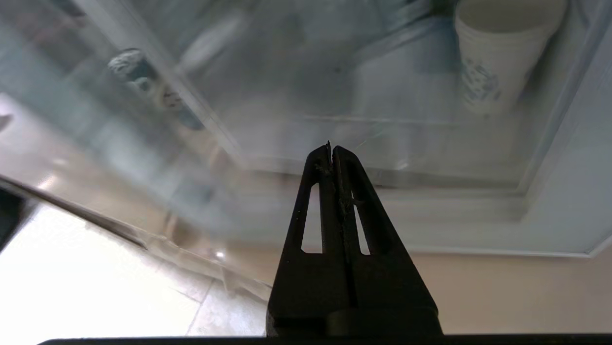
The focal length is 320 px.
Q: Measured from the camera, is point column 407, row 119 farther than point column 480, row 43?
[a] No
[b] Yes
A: b
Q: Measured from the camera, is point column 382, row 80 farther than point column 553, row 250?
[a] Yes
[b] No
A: a
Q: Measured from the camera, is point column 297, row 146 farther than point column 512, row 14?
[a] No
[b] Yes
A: b
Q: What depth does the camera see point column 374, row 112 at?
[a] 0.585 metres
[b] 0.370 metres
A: b
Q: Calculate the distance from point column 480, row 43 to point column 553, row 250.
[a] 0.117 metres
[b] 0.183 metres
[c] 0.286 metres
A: b
